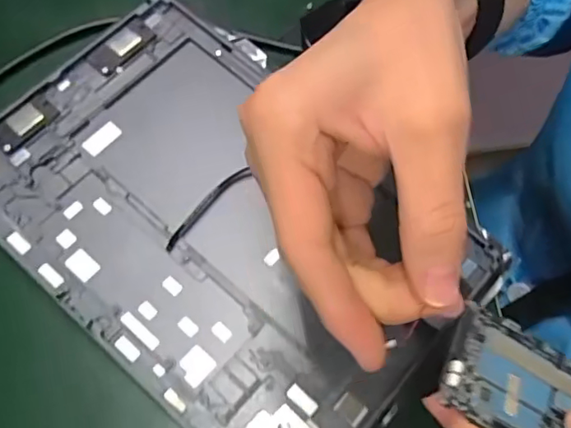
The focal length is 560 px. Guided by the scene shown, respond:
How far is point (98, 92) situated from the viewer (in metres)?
0.325

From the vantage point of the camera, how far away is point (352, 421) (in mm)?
253

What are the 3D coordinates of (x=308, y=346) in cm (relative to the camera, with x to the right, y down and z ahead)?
(1.2, 6.5, 26.9)

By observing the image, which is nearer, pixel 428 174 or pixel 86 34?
pixel 428 174

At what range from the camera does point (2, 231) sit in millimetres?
293

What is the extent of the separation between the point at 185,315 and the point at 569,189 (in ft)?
0.708

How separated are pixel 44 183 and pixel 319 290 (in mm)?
191

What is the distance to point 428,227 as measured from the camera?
177 mm

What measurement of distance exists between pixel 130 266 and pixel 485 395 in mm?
182

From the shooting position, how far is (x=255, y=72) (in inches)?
12.88

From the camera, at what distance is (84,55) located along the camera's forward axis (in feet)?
1.087

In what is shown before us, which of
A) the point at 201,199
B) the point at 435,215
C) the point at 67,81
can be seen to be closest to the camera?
the point at 435,215

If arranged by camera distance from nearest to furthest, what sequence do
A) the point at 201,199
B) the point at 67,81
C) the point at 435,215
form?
1. the point at 435,215
2. the point at 201,199
3. the point at 67,81

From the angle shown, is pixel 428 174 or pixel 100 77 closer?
pixel 428 174

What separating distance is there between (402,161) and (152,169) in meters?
0.168

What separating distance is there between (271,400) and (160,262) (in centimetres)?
8.9

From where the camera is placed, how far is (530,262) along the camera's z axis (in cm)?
42.2

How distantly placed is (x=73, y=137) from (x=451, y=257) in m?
0.223

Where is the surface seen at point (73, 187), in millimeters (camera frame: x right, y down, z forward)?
(-112, -14, 303)

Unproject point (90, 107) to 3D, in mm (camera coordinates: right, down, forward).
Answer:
(-109, -59, 322)

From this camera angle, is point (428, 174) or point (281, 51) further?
point (281, 51)

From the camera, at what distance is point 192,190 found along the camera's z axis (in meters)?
0.298

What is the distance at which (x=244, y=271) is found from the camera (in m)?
0.283
